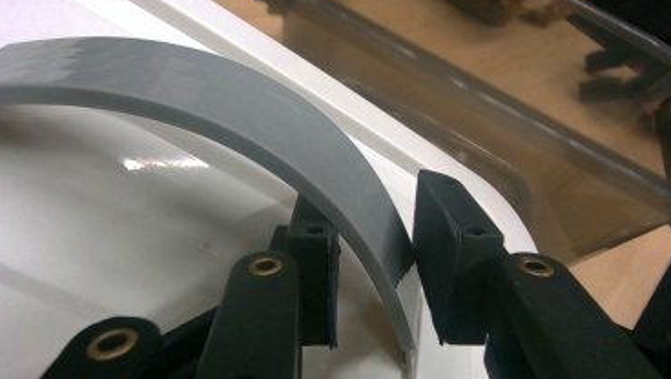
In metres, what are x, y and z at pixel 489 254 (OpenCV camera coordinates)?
(0.029, 0.012, 0.075)

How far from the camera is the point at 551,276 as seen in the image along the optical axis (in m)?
0.067

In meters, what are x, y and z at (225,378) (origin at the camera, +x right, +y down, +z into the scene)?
(-0.013, 0.023, 0.048)

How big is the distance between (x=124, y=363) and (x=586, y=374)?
0.058 meters

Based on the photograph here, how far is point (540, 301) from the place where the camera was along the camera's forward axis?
61 millimetres

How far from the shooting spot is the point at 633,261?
307mm

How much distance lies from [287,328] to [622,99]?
0.363 metres

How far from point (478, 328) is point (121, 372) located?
6.4 cm

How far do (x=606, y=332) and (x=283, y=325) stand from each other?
0.150 ft

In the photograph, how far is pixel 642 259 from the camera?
311 mm

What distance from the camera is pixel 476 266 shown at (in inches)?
2.97

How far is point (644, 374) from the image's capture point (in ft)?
0.159

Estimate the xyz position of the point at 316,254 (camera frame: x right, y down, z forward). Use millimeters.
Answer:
(-4, 12, 76)

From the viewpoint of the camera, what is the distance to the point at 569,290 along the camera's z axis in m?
0.064

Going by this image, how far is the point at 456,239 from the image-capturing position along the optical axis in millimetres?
75

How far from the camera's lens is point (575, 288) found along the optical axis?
6.4 cm
